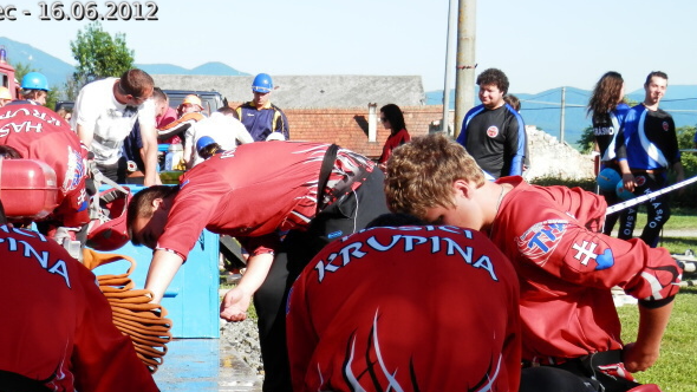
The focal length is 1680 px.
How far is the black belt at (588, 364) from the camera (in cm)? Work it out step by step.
Endpoints: (556, 365), (622, 360)
True span ≈ 18.0 cm
Apparent span = √((622 − 556)² + (365 − 360)²) = 66 px
Depth = focal length × true span ÷ apparent span = 1680 × 18.0 ÷ 66 = 458.2 cm
